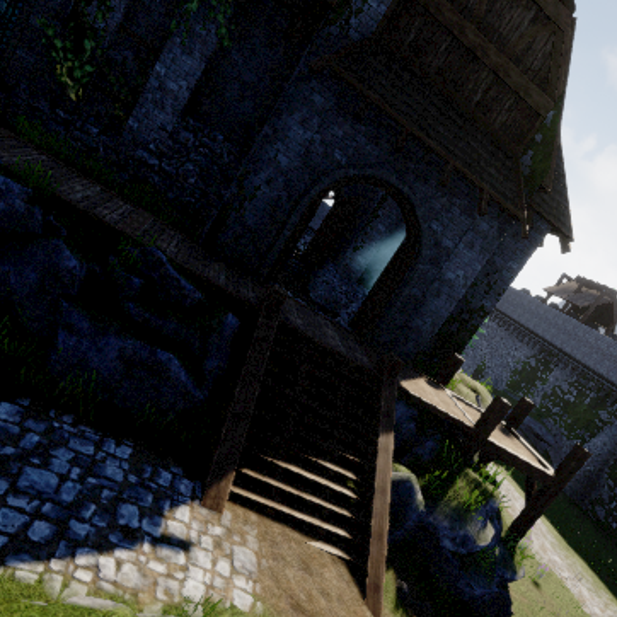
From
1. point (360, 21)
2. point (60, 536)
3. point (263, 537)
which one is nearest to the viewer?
point (60, 536)

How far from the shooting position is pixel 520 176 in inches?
530

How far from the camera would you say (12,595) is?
5.04 meters

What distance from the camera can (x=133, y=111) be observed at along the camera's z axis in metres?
15.1

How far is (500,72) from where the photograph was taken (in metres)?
13.1

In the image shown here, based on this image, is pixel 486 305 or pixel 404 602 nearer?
pixel 404 602

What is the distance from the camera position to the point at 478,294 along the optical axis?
1782cm

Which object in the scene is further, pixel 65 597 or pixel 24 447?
pixel 24 447

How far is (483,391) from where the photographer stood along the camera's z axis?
18583mm

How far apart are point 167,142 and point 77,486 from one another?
10780 millimetres

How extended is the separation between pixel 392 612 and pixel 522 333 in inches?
1733

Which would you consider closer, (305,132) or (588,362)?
(305,132)

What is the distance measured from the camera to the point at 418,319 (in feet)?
47.6

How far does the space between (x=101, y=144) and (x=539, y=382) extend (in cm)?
3825

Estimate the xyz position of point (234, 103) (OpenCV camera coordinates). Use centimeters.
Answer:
(-184, -528, 1553)

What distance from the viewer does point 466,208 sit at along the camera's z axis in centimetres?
1391

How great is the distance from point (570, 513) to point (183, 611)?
2981 cm

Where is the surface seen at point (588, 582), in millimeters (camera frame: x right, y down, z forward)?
(11497, 11184, 20015)

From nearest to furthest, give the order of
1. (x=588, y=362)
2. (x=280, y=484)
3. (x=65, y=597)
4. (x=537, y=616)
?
(x=65, y=597)
(x=280, y=484)
(x=537, y=616)
(x=588, y=362)

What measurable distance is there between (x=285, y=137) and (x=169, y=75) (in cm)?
409

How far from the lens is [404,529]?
983 cm

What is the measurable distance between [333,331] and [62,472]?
7709mm

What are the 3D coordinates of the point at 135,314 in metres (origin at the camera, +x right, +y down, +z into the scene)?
(-2.75, 0.16, 9.24)
